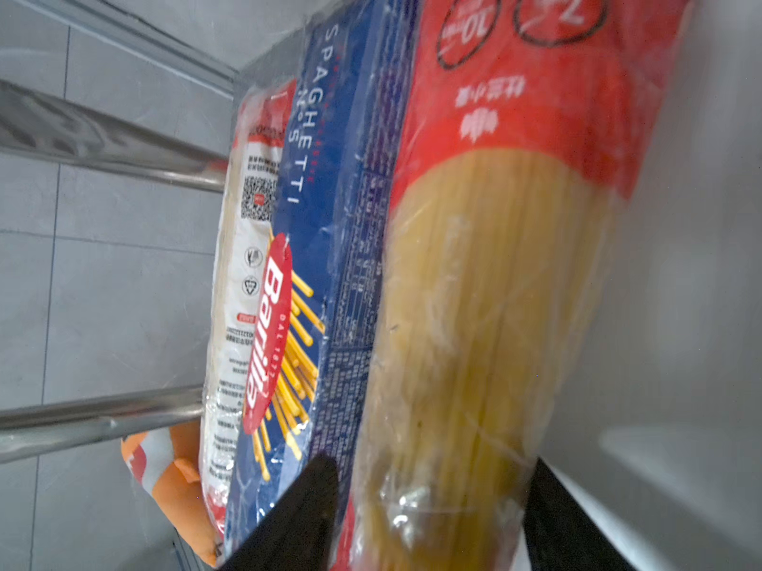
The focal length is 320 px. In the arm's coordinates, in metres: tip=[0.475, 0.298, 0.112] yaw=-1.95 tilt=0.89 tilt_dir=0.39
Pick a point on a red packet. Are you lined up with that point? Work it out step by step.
Red packet: at (495, 296)
Where the gripper would land if it went straight down: (424, 467)
Offset right in the image ≈ 0.028 m
Offset up in the image ≈ 0.046 m
Image right, in the arm's axes = (cos(yaw), sin(yaw)) = (cos(-1.95), sin(-1.95)) = (-0.370, -0.929)
Image up, in the arm's axes = (-sin(yaw), cos(yaw)) = (0.929, -0.370)
Move = offset right × image right + offset up × image up = 0.028 × (-0.370, -0.929) + 0.046 × (0.929, -0.370) = (0.032, -0.043) m
New position = tip + move = (0.475, 0.298) + (0.032, -0.043) = (0.507, 0.255) m
Distance to move = √(0.032² + (-0.043)²) = 0.054 m
Lined up (within 0.02 m)? 0.054 ≥ 0.02, so no
